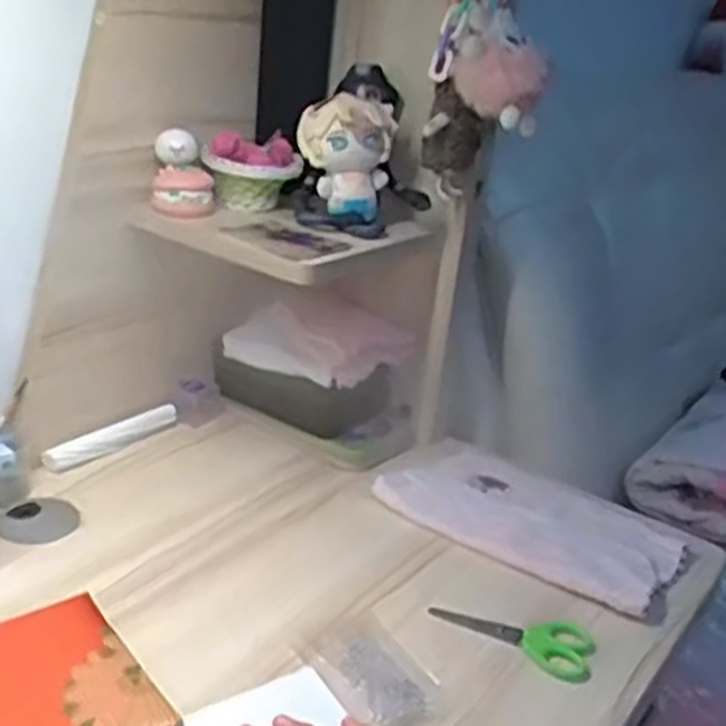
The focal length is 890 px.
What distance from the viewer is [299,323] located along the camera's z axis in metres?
0.76

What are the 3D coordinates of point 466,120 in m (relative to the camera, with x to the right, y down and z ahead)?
(0.081, -0.189, 0.696)

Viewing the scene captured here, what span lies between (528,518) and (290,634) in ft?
0.83

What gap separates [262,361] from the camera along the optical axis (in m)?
0.79

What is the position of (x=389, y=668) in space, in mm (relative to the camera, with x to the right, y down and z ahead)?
(16, 186, 541)

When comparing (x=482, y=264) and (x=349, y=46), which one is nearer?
(x=349, y=46)

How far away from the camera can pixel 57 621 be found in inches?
21.30

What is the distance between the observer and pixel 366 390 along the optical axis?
77.7 cm

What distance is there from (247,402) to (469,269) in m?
0.26

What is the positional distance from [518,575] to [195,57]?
49.4 cm

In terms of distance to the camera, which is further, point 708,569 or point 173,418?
point 173,418

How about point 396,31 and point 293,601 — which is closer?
point 293,601

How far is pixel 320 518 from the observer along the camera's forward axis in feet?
2.30

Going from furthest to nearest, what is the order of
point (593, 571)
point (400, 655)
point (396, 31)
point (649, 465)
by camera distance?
point (649, 465) > point (396, 31) > point (593, 571) > point (400, 655)

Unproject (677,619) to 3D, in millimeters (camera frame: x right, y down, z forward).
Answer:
(232, 190, 659)

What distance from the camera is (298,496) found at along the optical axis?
0.73m

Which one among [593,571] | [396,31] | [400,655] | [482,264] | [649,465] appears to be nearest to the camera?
[400,655]

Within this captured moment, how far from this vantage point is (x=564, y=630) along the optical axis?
596mm

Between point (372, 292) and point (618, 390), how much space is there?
0.68 metres

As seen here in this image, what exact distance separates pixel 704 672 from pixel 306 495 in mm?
456

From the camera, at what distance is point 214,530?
0.69 metres

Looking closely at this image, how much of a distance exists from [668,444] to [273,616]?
792 mm

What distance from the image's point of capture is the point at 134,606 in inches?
22.58
